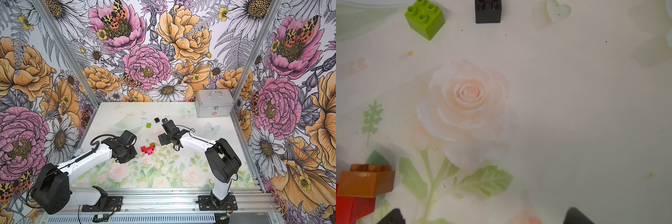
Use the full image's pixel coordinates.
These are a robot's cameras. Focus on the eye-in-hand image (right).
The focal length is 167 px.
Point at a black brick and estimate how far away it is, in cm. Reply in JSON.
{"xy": [487, 5], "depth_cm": 19.9}
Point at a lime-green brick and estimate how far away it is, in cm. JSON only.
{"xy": [425, 17], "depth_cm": 18.9}
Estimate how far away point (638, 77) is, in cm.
20.0
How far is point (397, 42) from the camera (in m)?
0.21
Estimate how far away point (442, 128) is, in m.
0.18
